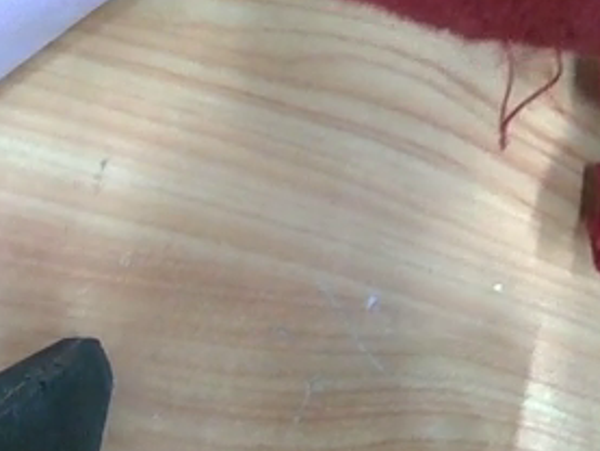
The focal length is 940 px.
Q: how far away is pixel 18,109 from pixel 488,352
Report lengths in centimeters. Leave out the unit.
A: 9.3
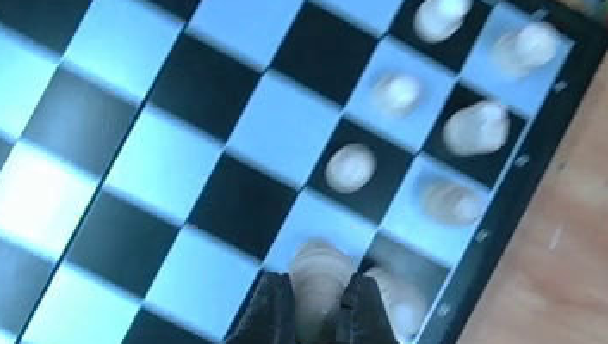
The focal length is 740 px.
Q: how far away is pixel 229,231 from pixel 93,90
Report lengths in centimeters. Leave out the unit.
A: 6.9
